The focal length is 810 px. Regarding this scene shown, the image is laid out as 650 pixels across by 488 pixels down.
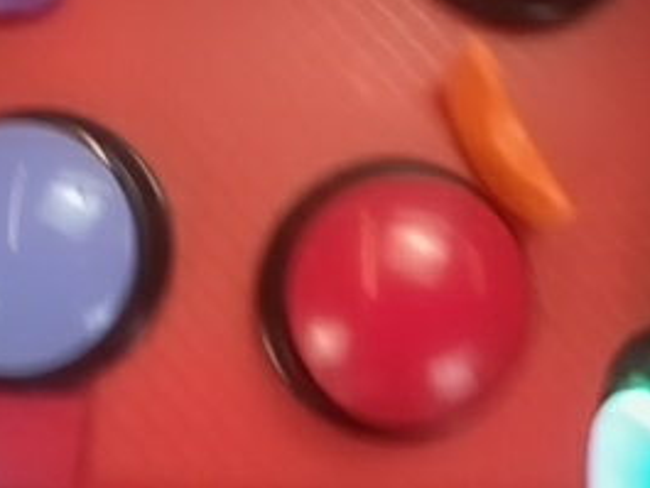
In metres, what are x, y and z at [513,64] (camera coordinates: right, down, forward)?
(0.065, -0.061, 0.274)

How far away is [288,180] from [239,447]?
0.282 feet

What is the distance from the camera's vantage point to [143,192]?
9.75 inches

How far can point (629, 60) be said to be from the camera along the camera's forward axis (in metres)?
0.278

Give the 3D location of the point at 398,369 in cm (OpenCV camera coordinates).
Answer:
(2.2, 3.7, 24.2)

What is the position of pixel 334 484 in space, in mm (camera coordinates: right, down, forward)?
(3, 75, 260)

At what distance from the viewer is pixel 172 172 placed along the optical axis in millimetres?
262

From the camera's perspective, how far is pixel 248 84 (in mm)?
266

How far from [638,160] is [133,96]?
172 millimetres

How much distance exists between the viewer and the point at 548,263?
10.67 inches

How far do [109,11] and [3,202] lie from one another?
77 mm

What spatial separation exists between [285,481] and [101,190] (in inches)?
4.21

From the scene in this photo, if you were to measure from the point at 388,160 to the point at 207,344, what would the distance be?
0.082 meters

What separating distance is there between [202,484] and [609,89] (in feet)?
0.616

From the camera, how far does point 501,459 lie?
265mm

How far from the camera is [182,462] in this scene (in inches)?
10.10

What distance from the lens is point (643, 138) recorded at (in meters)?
0.277

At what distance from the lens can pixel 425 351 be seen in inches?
9.52
